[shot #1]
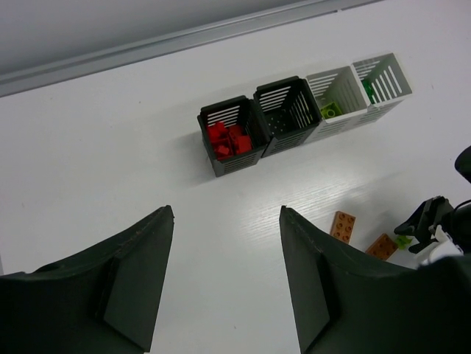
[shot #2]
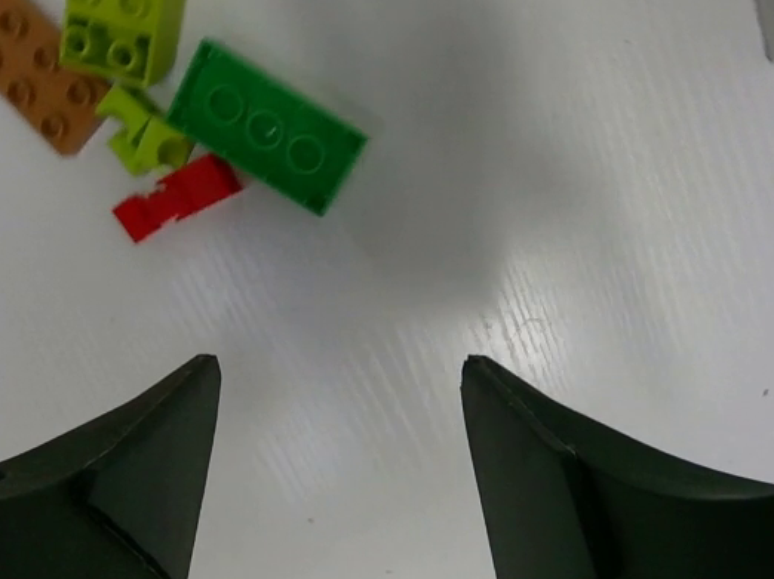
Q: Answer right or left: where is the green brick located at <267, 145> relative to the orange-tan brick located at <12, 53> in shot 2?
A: right
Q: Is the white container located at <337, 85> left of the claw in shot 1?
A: no
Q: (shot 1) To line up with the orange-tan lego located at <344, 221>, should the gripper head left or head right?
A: right
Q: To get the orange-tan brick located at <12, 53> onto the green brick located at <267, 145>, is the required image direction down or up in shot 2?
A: down
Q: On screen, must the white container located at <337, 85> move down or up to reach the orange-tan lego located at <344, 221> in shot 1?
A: down
